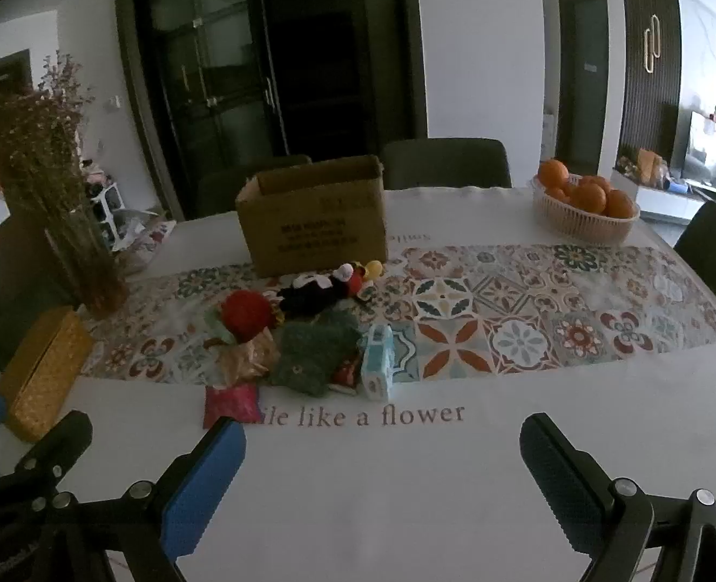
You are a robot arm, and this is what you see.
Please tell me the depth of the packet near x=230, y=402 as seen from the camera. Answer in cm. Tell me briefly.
Somewhere near 35.3 cm.
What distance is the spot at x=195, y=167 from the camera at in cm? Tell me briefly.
About 175.5 cm.
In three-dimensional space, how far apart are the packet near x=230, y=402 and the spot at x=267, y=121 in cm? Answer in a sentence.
It's about 164.3 cm.
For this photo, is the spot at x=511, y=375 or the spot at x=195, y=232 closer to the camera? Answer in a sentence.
The spot at x=511, y=375 is nearer.
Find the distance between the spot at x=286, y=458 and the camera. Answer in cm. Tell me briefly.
Maybe 31.5 cm.
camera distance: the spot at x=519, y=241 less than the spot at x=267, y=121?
Yes
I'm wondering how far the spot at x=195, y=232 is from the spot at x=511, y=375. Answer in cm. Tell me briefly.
Close to 83.4 cm.
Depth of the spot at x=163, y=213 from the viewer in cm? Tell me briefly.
Maybe 181.0 cm.
